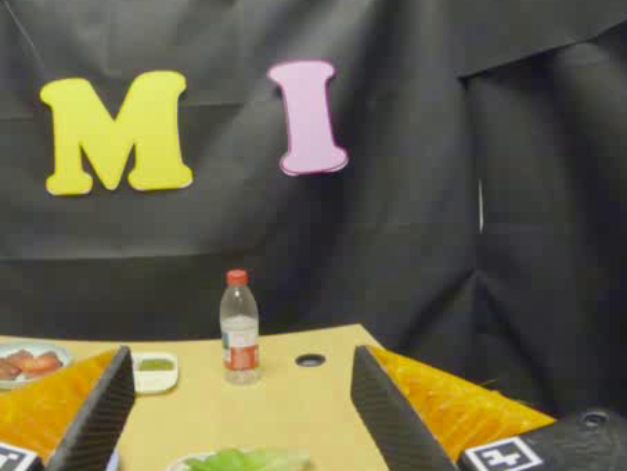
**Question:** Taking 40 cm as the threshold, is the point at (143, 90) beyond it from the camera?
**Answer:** Yep

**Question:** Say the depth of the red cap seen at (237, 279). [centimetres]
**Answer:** ~69.1 cm

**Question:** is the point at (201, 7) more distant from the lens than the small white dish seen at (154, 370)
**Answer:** Yep

